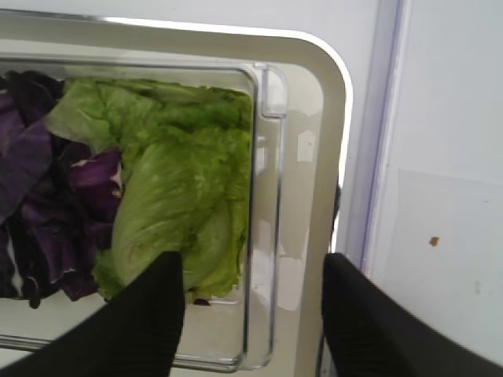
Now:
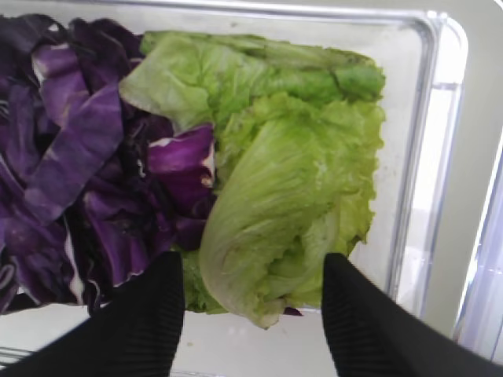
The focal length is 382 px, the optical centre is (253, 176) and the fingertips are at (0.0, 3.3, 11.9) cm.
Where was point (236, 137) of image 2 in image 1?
[128, 156]
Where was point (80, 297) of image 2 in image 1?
[20, 290]
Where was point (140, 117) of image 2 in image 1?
[65, 144]
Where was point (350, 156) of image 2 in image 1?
[222, 170]
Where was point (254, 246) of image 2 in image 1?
[154, 244]
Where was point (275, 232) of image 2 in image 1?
[169, 231]
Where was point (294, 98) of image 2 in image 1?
[171, 126]
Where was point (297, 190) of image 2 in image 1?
[181, 197]
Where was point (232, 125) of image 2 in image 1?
[129, 148]
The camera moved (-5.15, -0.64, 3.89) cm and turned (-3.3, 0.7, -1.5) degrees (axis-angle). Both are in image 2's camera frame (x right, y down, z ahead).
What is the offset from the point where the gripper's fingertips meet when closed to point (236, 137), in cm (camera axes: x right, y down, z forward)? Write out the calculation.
Match in image 1: (128, 156)
Lens distortion: small
Without the rotation = (128, 156) rotated by (3.3, -0.7, 1.5) degrees = (123, 130)
Disparity in x = 123 - 236 = -113 px
Pixels from centre = 123 - 253 = -130 px
Depth = (focal length * move right - pixels from centre * move ahead) / disparity = (382 * (-5.15) - (-130) * 3.89) / (-113) = (-1967.3 - (-505.7)) / (-113) = -1461.6 / (-113) = 12.9 cm
Right of the camera = (x - centre x) * depth / focal length = (236 - 253) * 12.9 / 382 = -0.6 cm
Down from the camera = (y - centre y) * depth / focal length = (137 - 176) * 12.9 / 382 = -1.3 cm
From the fingertips = (right, down, depth) - fingertips = (-0.6, -1.3, 12.9) - (0.0, 3.3, 11.9) = (-0.6, -4.6, 1.0) cm
Between the fingers? no
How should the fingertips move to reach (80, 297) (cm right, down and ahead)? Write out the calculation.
Match in image 1: (20, 290)
Lens distortion: small
Without the rotation = (20, 290) rotated by (3.3, -0.7, 1.5) degrees = (14, 261)
Disparity in x = 14 - 80 = -66 px
Pixels from centre = 14 - 253 = -239 px
Depth = (focal length * move right - pixels from centre * move ahead) / disparity = (382 * (-5.15) - (-239) * 3.89) / (-66) = (-1967.3 - (-929.71)) / (-66) = -1037.59 / (-66) = 15.7 cm
Right of the camera = (x - centre x) * depth / focal length = (80 - 253) * 15.7 / 382 = -7.1 cm
Down from the camera = (y - centre y) * depth / focal length = (297 - 176) * 15.7 / 382 = 5.0 cm
From the fingertips = (right, down, depth) - fingertips = (-7.1, 5.0, 15.7) - (0.0, 3.3, 11.9) = (-7.1, 1.7, 3.8) cm
Between the fingers? no
